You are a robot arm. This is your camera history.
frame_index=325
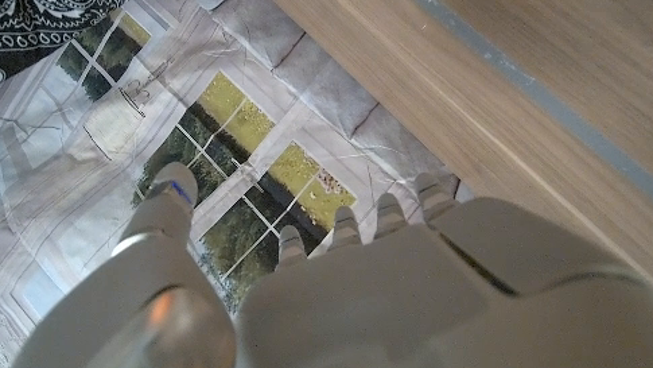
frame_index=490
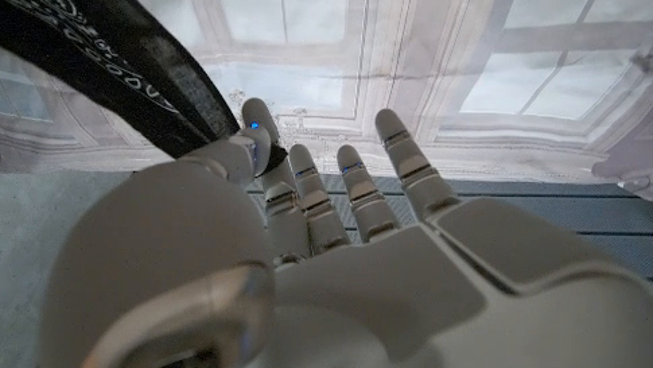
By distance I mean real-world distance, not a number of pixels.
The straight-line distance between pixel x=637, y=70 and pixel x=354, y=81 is 14.2 inches.
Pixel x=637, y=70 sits 17.0 inches from the camera.
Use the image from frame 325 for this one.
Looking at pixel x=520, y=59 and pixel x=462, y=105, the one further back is pixel x=462, y=105.
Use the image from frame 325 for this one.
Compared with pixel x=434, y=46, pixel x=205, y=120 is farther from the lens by 9.7 inches.
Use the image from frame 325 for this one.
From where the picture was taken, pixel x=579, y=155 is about 10.4 inches away.
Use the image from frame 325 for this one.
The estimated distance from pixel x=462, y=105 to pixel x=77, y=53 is 30.8 inches.
